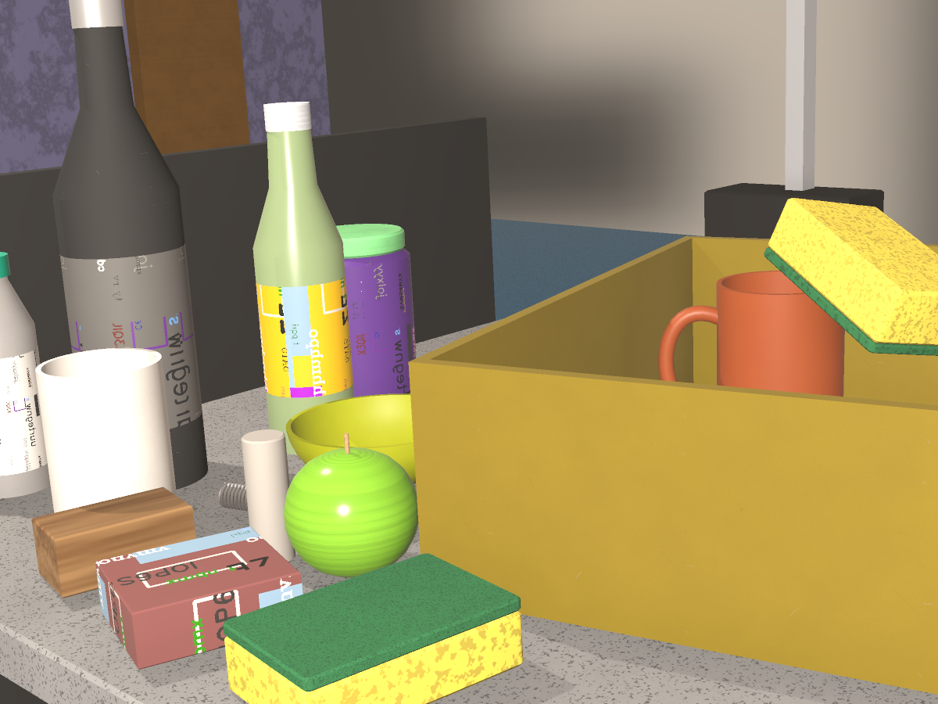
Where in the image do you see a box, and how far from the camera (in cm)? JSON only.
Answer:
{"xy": [191, 592], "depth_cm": 60.1}

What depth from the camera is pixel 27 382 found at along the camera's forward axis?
82.0 cm

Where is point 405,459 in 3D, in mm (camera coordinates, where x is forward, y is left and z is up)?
(771, 37, -63)

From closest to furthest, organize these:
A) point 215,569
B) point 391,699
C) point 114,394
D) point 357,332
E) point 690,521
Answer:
point 391,699
point 690,521
point 215,569
point 114,394
point 357,332

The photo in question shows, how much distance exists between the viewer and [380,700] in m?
0.527

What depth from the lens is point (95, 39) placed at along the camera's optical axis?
77.4 centimetres

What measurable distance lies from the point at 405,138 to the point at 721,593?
949mm

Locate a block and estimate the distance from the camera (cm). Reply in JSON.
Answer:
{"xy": [106, 535], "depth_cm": 67.6}

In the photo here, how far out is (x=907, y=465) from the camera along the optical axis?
0.517m

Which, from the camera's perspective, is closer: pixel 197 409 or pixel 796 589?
pixel 796 589

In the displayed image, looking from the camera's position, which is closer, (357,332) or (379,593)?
(379,593)

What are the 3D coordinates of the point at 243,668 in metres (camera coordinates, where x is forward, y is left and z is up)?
(0.548, 0.094, -0.132)

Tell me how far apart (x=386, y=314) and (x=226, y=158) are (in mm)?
379

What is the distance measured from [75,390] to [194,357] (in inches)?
5.09

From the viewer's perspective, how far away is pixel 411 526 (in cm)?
66.5

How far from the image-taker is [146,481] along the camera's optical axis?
0.734 meters

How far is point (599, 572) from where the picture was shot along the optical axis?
59.9cm

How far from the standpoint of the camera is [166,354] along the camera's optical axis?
0.806 meters

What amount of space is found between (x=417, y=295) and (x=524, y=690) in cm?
95.6
